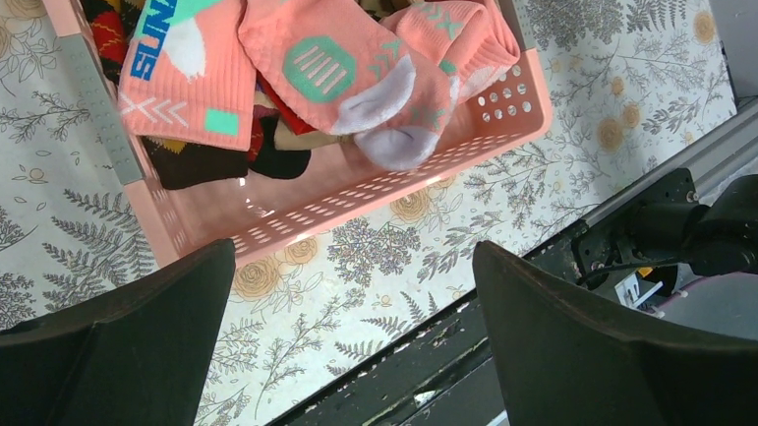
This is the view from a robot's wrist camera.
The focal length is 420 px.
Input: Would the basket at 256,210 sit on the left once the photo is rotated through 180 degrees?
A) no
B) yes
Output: A)
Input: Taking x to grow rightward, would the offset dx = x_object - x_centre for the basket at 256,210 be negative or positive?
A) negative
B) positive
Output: A)
